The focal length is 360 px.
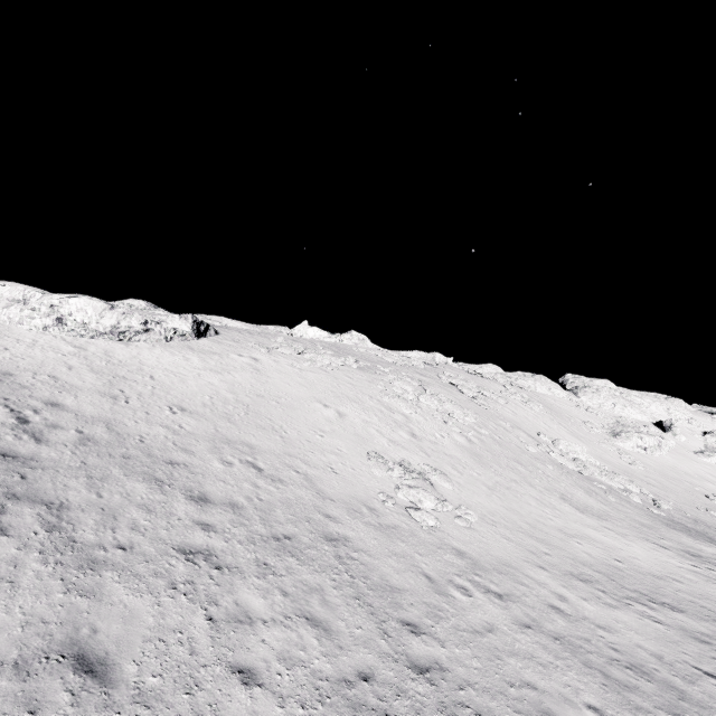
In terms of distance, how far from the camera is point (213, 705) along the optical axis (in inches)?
220

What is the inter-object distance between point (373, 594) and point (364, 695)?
2695 millimetres

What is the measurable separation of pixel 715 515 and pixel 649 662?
3151 centimetres

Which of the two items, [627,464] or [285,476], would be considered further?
[627,464]

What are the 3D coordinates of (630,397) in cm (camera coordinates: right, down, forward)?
(4946, 721, 6500)

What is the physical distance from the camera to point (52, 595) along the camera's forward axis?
20.9 ft

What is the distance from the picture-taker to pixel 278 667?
6578 mm

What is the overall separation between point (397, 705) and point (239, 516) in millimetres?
6056

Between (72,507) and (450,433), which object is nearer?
(72,507)

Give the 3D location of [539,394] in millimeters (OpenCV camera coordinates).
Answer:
(27676, 5535, 54500)

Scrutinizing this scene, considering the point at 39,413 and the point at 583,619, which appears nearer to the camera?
the point at 583,619

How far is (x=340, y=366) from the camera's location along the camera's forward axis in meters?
30.5

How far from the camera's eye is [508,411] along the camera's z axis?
35875 millimetres

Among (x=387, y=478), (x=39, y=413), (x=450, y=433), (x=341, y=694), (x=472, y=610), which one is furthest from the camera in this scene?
(x=450, y=433)

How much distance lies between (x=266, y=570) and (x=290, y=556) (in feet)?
2.87

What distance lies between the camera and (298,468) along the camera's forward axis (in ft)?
48.1

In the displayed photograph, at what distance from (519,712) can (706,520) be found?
1257 inches

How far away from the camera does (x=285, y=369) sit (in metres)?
26.2

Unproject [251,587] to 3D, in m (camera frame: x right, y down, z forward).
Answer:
(-2.45, 5.27, 8.21)

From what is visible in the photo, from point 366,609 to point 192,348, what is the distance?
21.8 meters

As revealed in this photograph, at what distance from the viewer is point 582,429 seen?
4334 centimetres

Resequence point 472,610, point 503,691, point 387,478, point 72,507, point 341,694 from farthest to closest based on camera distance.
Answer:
point 387,478 > point 472,610 > point 72,507 > point 503,691 > point 341,694

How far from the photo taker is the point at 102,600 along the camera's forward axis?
6.63 metres
